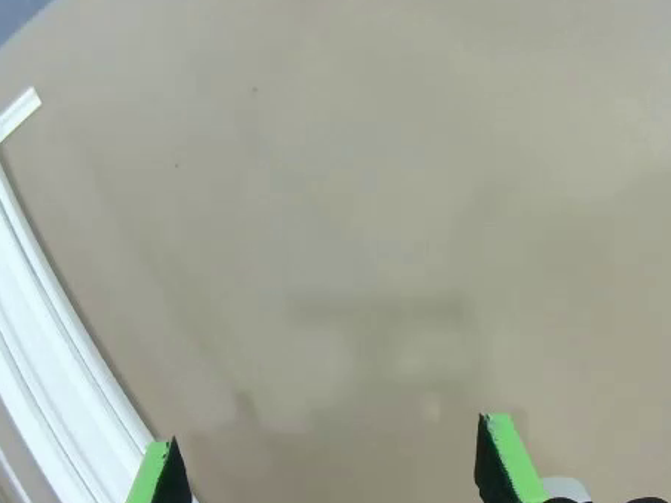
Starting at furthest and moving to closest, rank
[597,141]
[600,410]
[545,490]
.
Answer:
[597,141] > [600,410] > [545,490]

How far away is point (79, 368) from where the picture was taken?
24.7 centimetres

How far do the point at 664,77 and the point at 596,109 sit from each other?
54mm

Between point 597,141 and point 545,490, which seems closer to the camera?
point 545,490

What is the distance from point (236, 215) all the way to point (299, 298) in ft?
0.170

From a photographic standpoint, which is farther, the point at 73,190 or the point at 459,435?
the point at 73,190

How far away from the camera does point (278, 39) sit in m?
0.277

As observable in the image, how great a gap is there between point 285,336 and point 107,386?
9.4cm

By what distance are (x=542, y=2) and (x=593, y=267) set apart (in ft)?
0.500

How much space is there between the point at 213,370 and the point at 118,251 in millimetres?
80

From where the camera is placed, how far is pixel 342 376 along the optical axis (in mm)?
240

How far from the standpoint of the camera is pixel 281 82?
10.69 inches

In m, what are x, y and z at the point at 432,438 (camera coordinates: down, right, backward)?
(0.084, 0.045, -0.231)

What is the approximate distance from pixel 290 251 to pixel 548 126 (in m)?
0.144

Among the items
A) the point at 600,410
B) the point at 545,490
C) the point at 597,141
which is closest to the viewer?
the point at 545,490

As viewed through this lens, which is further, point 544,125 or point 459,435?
point 544,125

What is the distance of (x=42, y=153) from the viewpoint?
0.915ft

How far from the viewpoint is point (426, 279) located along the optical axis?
0.805 ft

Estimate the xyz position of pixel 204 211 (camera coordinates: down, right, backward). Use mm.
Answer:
(-21, -65, -262)

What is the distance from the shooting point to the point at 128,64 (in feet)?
0.932

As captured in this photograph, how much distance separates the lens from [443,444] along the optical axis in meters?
0.230

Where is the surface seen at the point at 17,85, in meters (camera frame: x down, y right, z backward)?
(-0.111, -0.202, -0.292)

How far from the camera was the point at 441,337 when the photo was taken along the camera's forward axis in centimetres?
24.0
